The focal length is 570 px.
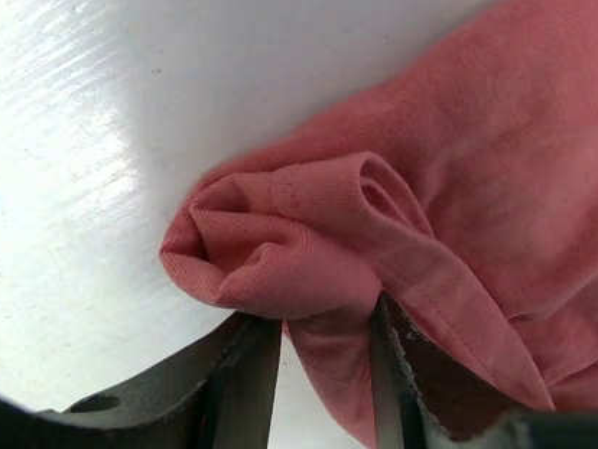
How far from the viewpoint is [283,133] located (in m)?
0.126

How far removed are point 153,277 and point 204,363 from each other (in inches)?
2.22

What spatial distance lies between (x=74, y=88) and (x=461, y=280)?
4.02 inches

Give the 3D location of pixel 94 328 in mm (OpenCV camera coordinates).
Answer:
(-53, 27, 152)

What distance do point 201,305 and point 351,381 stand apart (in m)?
0.047

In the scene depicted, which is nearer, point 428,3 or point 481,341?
point 428,3

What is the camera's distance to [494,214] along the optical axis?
138mm

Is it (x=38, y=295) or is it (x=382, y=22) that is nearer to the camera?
(x=382, y=22)

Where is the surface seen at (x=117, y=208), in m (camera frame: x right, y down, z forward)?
(-0.041, -0.004, 0.131)

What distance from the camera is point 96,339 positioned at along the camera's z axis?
15.4 cm

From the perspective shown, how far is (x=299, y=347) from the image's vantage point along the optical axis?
148 millimetres

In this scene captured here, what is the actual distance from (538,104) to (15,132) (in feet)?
0.357

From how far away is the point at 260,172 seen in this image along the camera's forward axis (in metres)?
0.126

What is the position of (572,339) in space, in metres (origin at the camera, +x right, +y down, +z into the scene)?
(0.088, 0.037, 0.174)

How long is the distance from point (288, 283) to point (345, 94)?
0.140ft

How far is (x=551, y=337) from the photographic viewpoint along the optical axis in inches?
6.77

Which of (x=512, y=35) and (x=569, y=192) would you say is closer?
(x=512, y=35)

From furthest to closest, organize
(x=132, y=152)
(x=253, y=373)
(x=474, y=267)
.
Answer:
1. (x=474, y=267)
2. (x=132, y=152)
3. (x=253, y=373)

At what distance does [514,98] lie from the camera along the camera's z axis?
0.119 m

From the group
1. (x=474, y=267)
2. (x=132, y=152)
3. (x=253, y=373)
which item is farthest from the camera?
(x=474, y=267)

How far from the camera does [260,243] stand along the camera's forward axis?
0.405ft

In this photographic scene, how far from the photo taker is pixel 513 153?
0.127 meters

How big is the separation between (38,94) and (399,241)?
0.082 m
